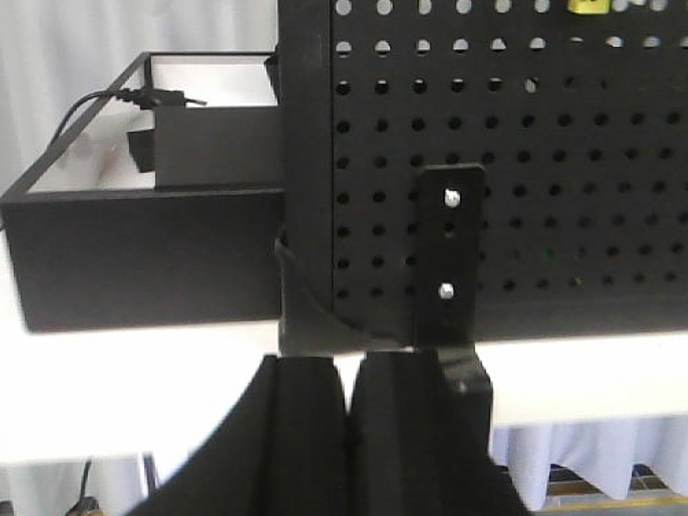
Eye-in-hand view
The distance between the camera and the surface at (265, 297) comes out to 13.7 inches.
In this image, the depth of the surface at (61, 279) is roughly 13.1 inches.
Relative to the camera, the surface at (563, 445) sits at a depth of 53.0 inches.
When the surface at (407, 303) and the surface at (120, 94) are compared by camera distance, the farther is the surface at (120, 94).
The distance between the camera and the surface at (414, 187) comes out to 11.6 inches.
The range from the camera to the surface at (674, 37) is 10.9 inches.
